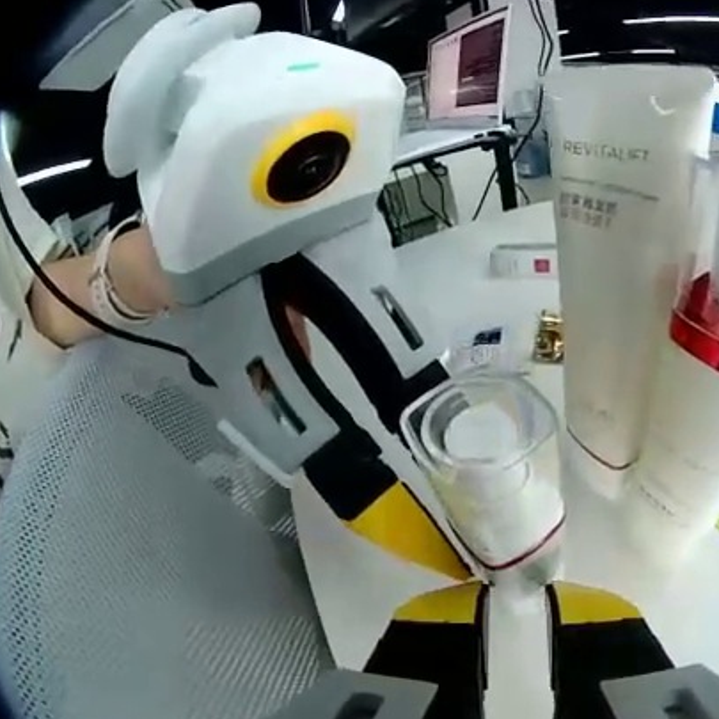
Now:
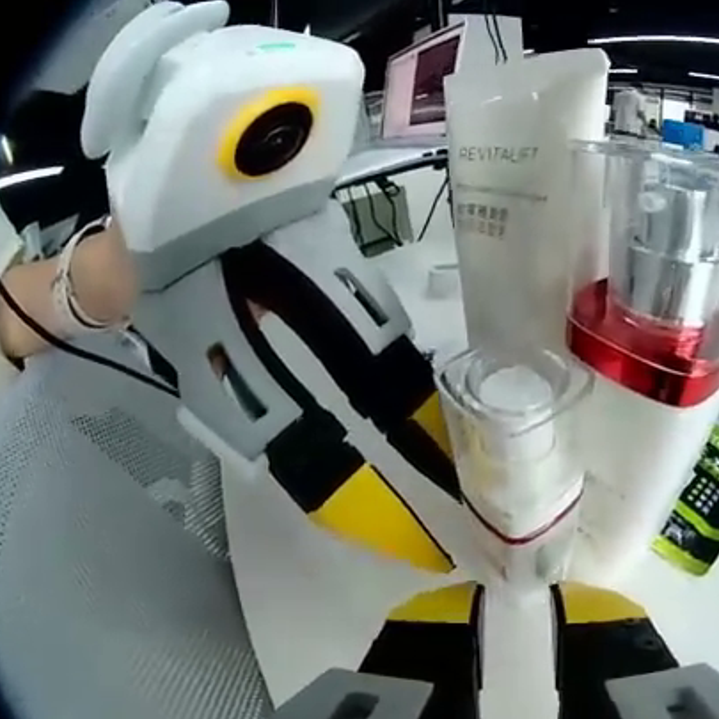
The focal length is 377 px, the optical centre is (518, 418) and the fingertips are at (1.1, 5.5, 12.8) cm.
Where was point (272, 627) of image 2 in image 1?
[334, 595]
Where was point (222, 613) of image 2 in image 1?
[282, 584]
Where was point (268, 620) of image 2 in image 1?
[331, 588]
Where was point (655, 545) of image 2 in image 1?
out of view
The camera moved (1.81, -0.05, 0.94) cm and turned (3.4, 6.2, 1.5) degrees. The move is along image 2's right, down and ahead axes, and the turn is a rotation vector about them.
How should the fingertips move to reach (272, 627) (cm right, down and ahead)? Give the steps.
In image 1: (334, 595)
Lens distortion: too large to triangulate
Estimated depth ~ 13.9 cm
Right of the camera ~ -12.5 cm
Down from the camera ~ 10.6 cm
Offset = (right, down, depth) - fingertips = (-12.5, 10.6, 13.9) - (1.1, 5.5, 12.8) = (-13.6, 5.1, 1.1) cm
Would closing now pinch that exact spot? no
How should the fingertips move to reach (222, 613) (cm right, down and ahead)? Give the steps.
In image 1: (282, 584)
Lens distortion: too large to triangulate
Estimated depth ~ 14.2 cm
Right of the camera ~ -16.8 cm
Down from the camera ~ 11.1 cm
Offset = (right, down, depth) - fingertips = (-16.8, 11.1, 14.2) - (1.1, 5.5, 12.8) = (-17.9, 5.6, 1.4) cm
Would closing now pinch that exact spot? no
